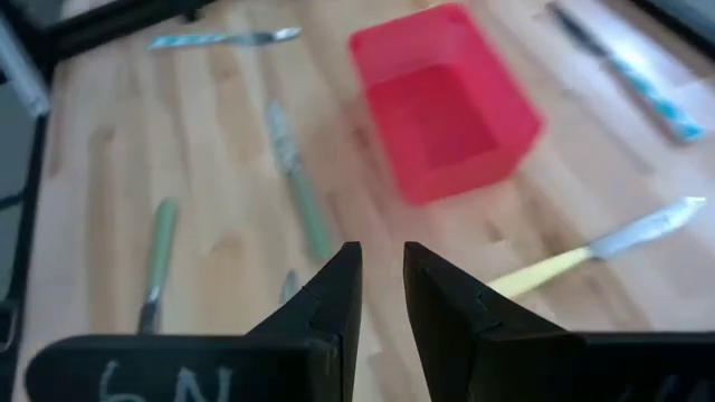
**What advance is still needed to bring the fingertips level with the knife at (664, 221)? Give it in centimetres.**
The fingertips would draw even with the knife at (664, 221) after a forward move of 16.9 centimetres.

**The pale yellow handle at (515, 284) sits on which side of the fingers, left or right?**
Relative to the gripper, the pale yellow handle at (515, 284) is on the right.

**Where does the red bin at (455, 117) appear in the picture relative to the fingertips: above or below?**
In the picture, the red bin at (455, 117) is above the fingertips.

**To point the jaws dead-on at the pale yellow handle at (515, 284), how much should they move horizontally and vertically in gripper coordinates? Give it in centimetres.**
To line the gripper up with the pale yellow handle at (515, 284) in its own frame, it should move 11.5 centimetres right and 10.7 centimetres down.

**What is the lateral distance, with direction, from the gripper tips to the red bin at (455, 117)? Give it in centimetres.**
The off-center distance of the red bin at (455, 117) from the gripper centerline is 9.3 centimetres right.

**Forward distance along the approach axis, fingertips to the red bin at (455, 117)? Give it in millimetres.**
The forward distance from the fingertips along the approach axis to the red bin at (455, 117) is 287 millimetres.

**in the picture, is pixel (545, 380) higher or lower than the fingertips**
Pixel (545, 380) is lower in the picture.

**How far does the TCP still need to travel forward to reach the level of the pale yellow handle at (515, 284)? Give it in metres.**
The gripper's remaining advance to be level with the pale yellow handle at (515, 284) is 0.147 metres.

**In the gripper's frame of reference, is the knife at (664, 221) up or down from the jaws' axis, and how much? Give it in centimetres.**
The up/down move of the end effector in its own frame that lines it up with the knife at (664, 221) is 6.4 centimetres down.

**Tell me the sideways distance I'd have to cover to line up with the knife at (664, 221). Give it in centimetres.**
The left-right offset of the knife at (664, 221) with respect to the end effector is 23.8 centimetres right.

